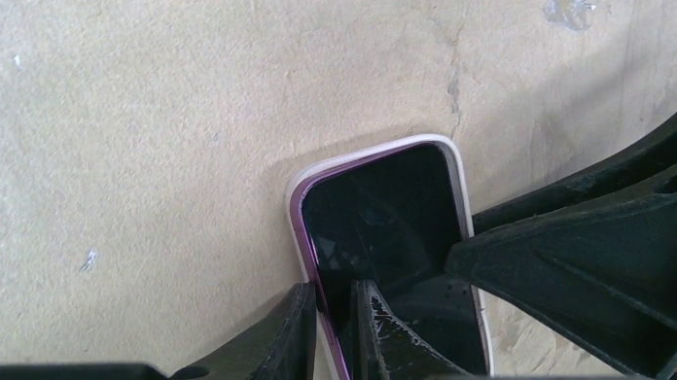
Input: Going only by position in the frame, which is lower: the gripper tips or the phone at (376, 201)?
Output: the gripper tips
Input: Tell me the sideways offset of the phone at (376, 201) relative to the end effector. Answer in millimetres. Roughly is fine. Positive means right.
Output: 15
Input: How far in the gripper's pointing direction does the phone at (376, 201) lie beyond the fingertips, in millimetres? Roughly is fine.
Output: 32
